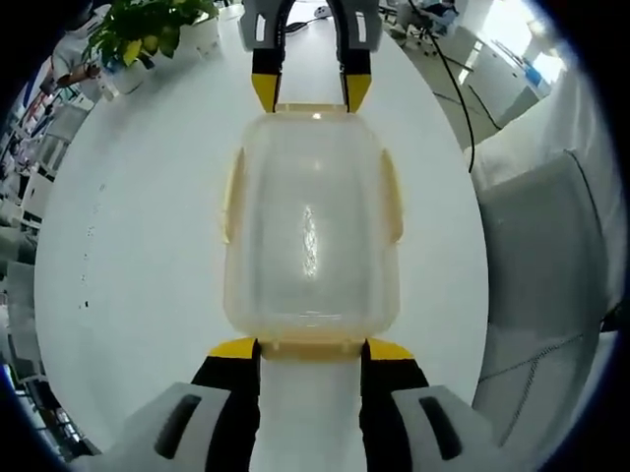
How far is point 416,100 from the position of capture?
0.834 feet

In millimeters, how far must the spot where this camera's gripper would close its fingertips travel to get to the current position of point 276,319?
49

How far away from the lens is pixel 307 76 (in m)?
0.268

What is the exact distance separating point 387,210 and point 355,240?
0.053m

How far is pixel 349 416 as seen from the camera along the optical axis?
15.6 centimetres

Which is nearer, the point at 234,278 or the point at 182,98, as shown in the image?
the point at 234,278

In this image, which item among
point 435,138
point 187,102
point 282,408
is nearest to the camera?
point 282,408

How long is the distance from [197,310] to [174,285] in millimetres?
41

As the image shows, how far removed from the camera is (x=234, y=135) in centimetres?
23.7

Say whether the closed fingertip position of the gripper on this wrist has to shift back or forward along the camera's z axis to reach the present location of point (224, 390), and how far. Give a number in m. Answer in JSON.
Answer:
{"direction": "back", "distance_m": 0.066}

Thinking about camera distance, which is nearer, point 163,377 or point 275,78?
point 275,78

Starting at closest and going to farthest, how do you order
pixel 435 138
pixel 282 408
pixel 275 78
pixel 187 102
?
pixel 275 78
pixel 282 408
pixel 435 138
pixel 187 102

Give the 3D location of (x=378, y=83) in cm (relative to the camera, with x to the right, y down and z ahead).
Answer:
(11.1, -27.1, 26.4)

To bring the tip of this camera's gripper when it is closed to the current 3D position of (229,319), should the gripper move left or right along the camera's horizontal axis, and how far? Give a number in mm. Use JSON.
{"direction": "left", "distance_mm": 79}

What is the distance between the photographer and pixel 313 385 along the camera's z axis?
0.547 ft

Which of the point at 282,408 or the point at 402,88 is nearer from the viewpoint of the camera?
the point at 282,408

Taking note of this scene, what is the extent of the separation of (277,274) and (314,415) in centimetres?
15.3

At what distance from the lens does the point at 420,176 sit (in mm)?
218

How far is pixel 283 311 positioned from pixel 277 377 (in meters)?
0.075

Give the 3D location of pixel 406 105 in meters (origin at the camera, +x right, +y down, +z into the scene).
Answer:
(0.145, -0.214, 0.250)

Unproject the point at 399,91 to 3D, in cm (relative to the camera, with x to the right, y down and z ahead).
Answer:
(14.4, -25.2, 25.9)

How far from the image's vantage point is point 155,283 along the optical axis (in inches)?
7.55

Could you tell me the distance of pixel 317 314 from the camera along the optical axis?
0.162m

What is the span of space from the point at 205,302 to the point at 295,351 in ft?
0.424

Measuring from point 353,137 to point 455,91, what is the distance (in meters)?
2.248

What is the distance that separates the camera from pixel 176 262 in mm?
198

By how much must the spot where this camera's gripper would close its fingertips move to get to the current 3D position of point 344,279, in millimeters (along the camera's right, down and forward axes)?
(28, -19, 47)
